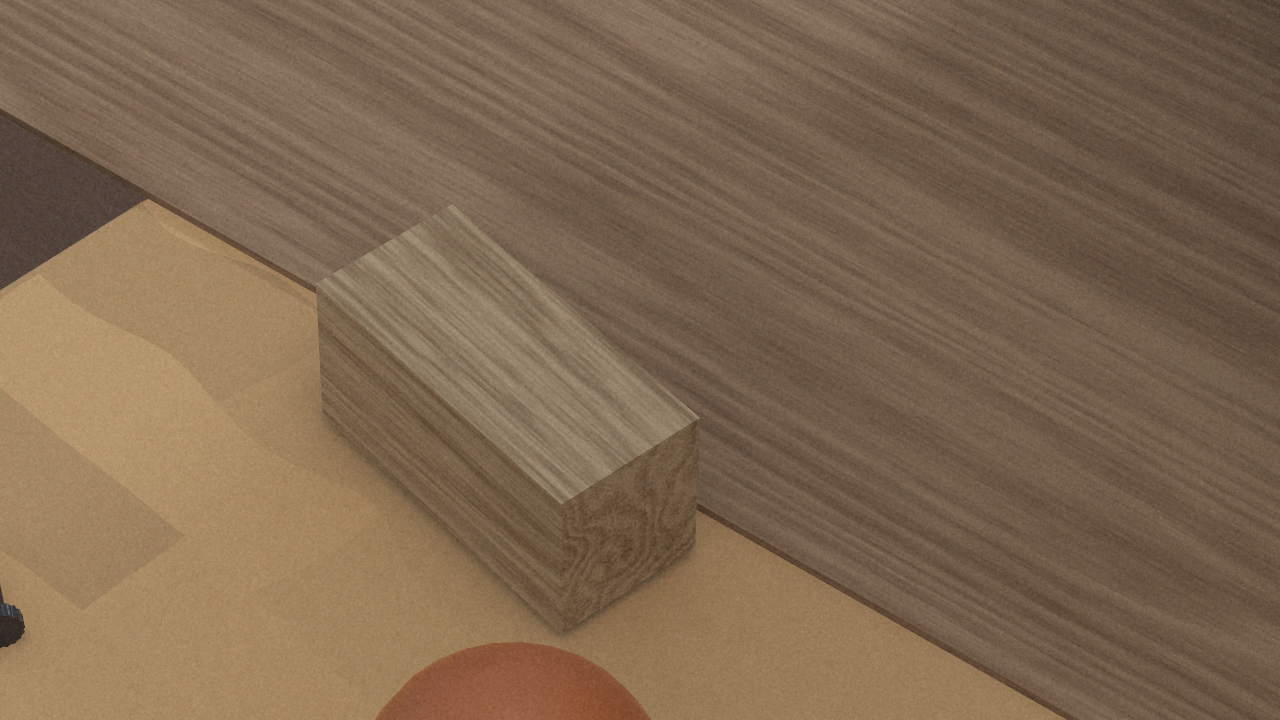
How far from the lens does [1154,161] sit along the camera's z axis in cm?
98.0

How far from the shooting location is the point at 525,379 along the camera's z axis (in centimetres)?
88.5

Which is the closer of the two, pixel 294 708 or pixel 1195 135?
pixel 294 708

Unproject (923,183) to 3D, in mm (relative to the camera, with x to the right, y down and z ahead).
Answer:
(59, -37, 975)

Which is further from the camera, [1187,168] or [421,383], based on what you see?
[1187,168]

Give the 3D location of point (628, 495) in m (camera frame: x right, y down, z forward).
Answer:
(-0.002, 0.025, 0.878)

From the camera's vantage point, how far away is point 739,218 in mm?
967

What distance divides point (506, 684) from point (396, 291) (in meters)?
0.114

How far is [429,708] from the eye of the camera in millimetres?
813

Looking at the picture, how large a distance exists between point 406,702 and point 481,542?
8.5 centimetres

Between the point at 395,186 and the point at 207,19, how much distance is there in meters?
0.065

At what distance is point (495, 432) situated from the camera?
0.876m

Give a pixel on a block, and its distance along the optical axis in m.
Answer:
(508, 417), 0.878 m

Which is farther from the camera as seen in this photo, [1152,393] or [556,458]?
[1152,393]

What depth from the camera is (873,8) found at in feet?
3.318

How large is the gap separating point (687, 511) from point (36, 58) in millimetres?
193

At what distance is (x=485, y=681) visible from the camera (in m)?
0.813

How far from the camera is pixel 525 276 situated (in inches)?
35.57
